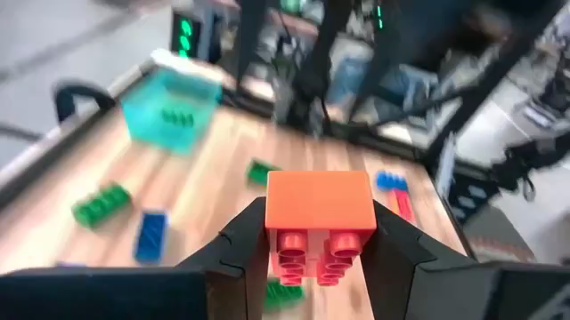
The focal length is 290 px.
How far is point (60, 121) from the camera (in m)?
0.510
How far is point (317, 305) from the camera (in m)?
0.389
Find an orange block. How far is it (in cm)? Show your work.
Location: (319, 207)
Opposite edges: (265, 228), (375, 228)
Apparent span = 375 - 265 = 110 px
Physical span ≈ 3.1 cm
Depth = focal length · physical span / apparent span = 290 · 3.1 / 110 = 8.2 cm
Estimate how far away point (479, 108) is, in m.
0.646
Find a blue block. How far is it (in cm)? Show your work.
Location: (149, 248)
Opposite edges: (138, 234), (164, 240)
Apparent span = √((164 - 138)² + (240 - 234)²) = 27 px
Physical span ≈ 3.2 cm
Depth = focal length · physical span / apparent span = 290 · 3.2 / 27 = 34.4 cm
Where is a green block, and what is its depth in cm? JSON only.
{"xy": [254, 178], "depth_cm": 52.3}
